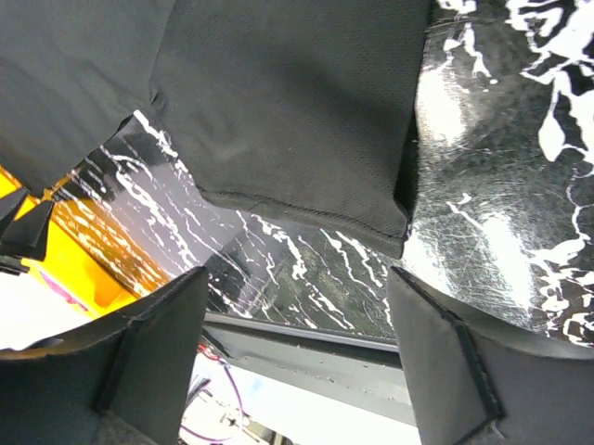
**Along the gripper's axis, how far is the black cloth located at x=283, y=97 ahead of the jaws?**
The black cloth located at x=283, y=97: 66 millimetres.

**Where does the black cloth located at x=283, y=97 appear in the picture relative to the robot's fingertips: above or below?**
The black cloth located at x=283, y=97 appears above the robot's fingertips in the picture.

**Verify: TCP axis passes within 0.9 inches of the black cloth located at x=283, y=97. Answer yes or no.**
No

